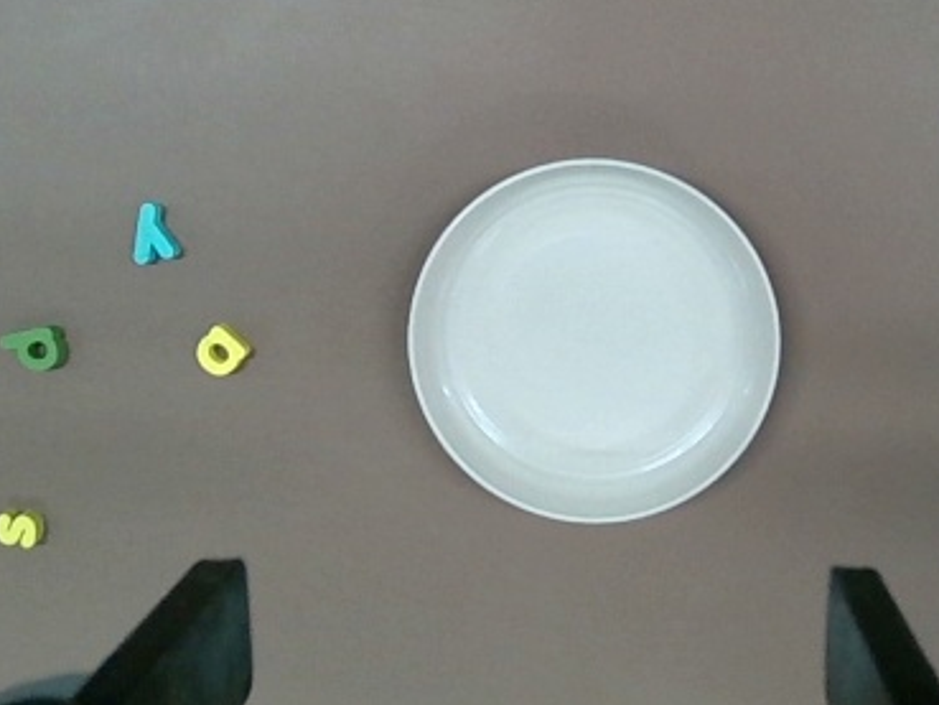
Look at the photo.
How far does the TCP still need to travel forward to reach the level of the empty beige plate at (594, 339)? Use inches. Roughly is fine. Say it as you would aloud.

Fifteen inches

